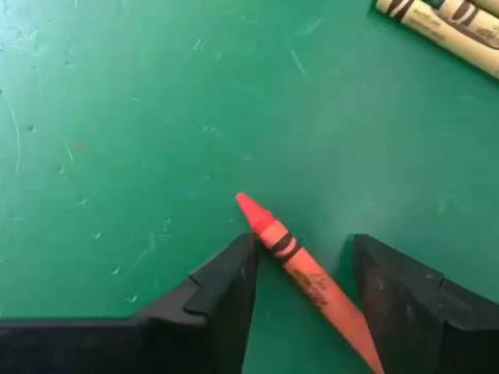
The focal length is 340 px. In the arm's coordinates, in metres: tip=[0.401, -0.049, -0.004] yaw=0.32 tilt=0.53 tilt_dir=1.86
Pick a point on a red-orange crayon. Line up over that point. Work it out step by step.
Red-orange crayon: pixel (297, 272)
Where the gripper would land: (306, 248)
Error right in the picture ≈ -0.003 m
Error up in the picture ≈ -0.007 m
Picture right, in the arm's axes = (cos(yaw), sin(yaw)) = (cos(0.32), sin(0.32)) = (0.949, 0.315)
Picture up, in the arm's axes = (-sin(yaw), cos(yaw)) = (-0.315, 0.949)
Move = error right · picture right + error up · picture up = -0.003 · (0.949, 0.315) + (-0.007) · (-0.315, 0.949) = (-0.001, -0.008) m
Target = tip + move = (0.401, -0.049) + (-0.001, -0.008) = (0.400, -0.057) m
Distance to move = √((-0.001)² + (-0.008)²) = 0.008 m
Already lined up (within 0.02 m)? 0.008 < 0.02, so yes
